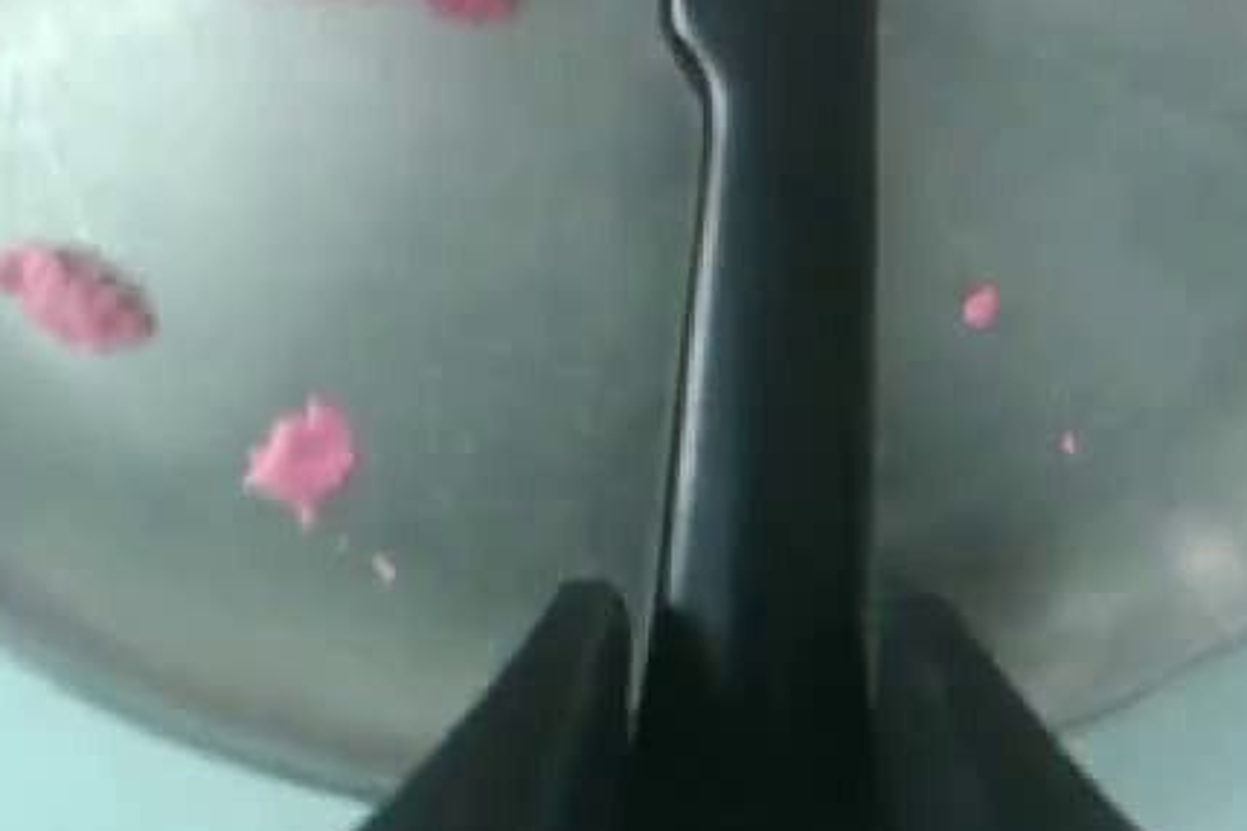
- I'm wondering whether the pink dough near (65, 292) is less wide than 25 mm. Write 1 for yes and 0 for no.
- 1
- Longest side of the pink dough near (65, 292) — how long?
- roughly 20 mm
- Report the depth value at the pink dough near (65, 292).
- roughly 179 mm
